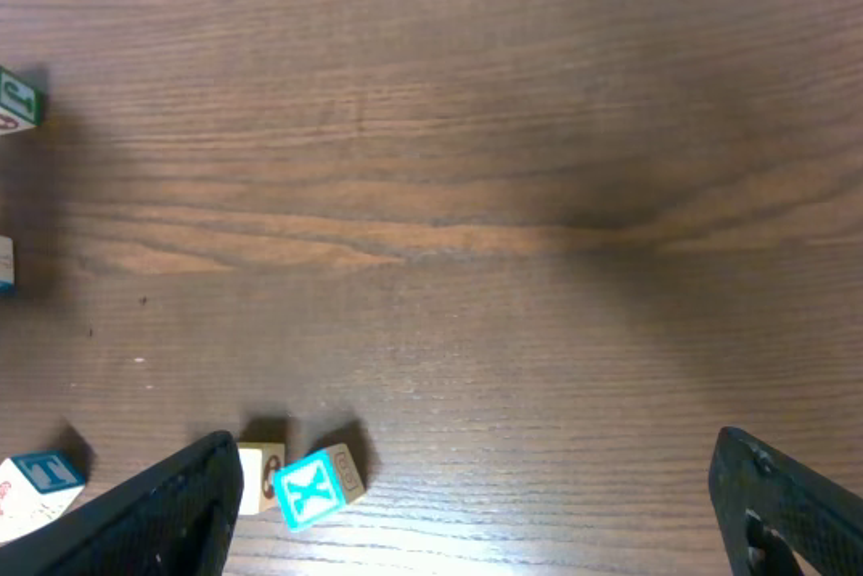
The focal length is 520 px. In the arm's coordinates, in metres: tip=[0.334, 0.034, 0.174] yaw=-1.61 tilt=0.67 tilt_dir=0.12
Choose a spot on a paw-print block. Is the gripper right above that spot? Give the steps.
Paw-print block: pixel (319, 486)
Where the gripper would land: (510, 433)
Gap right in the picture ≈ -0.090 m
Gap up in the picture ≈ -0.025 m
Picture right, in the arm's axes = (cos(yaw), sin(yaw)) = (cos(-1.61), sin(-1.61)) = (-0.039, -0.999)
Picture up, in the arm's axes = (-sin(yaw), cos(yaw)) = (0.999, -0.039)
Move = gap right × picture right + gap up × picture up = -0.090 × (-0.039, -0.999) + (-0.025) × (0.999, -0.039) = (-0.021, 0.091) m
New position = tip + move = (0.334, 0.034) + (-0.021, 0.091) = (0.313, 0.125) m
Length of the move = √((-0.021)² + 0.091²) = 0.093 m
Lined up (within 0.02 m)? 0.093 ≥ 0.02, so no
